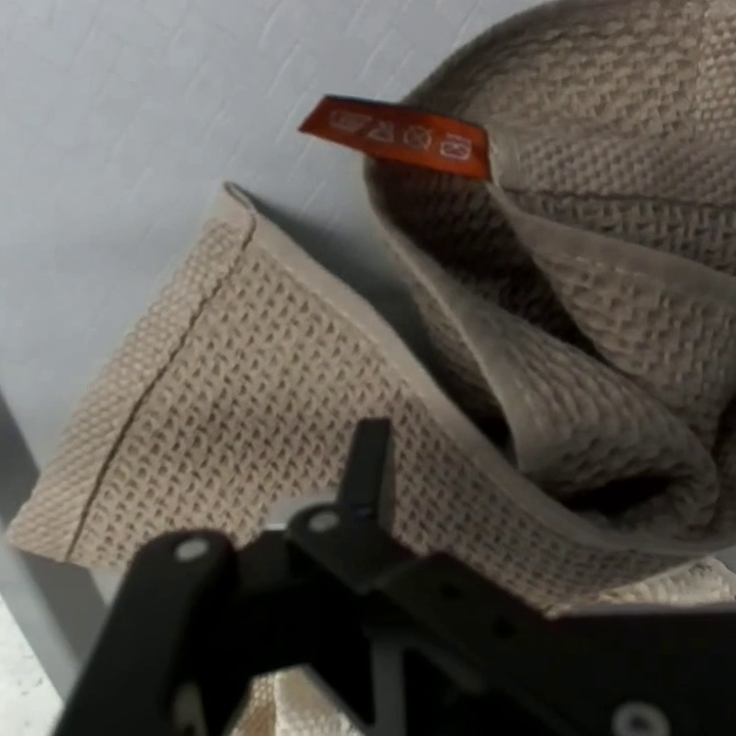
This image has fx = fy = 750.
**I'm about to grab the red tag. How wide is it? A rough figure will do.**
0.01 m or so.

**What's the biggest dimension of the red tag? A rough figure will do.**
That's around 0.04 m.

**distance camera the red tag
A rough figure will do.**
It's 0.16 m away.

